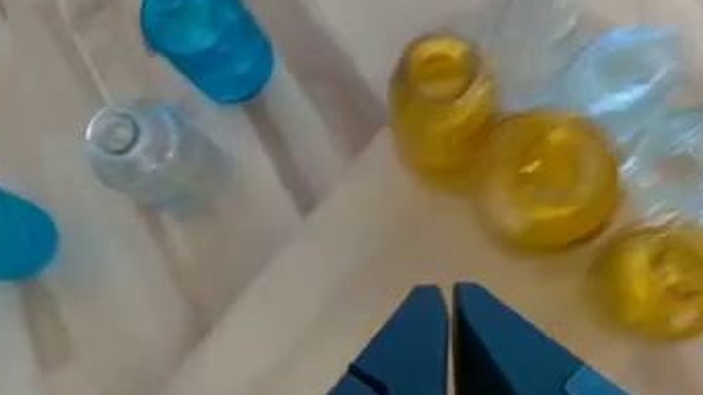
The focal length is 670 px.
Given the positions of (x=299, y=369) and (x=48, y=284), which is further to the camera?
(x=48, y=284)

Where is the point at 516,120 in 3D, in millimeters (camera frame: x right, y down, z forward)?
(79, -36, 313)

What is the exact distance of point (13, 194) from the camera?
0.505 metres

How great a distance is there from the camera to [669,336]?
0.967ft

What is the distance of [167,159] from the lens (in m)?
0.408

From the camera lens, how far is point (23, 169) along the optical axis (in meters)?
0.508

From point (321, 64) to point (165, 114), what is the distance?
4.89 inches

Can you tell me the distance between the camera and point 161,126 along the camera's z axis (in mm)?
405

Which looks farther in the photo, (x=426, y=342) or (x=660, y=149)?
(x=660, y=149)

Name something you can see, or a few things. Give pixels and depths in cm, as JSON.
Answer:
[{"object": "shelf plank", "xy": [327, 301], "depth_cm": 40.3}]

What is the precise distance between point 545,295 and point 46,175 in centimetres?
36.7

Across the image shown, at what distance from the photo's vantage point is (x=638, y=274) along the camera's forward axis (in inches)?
11.26

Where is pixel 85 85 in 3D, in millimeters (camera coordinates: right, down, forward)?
(-201, -85, 514)

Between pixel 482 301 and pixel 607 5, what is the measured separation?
42.0 centimetres

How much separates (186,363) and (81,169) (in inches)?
7.08

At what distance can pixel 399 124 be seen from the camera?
334 mm

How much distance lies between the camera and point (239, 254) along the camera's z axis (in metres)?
0.464

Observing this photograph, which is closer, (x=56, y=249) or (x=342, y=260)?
(x=342, y=260)
